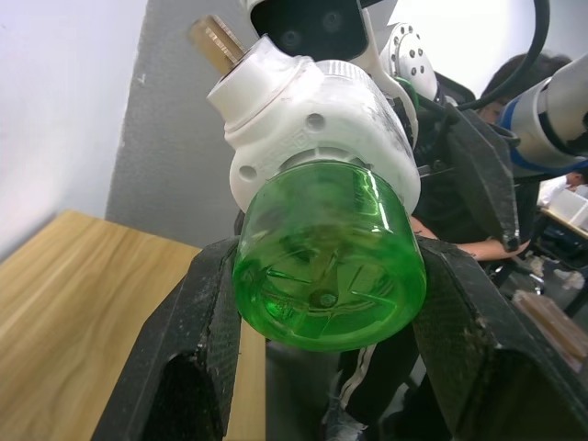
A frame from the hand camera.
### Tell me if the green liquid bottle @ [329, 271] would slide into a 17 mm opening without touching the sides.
No.

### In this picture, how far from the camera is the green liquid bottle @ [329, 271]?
I'd estimate 7.6 cm.

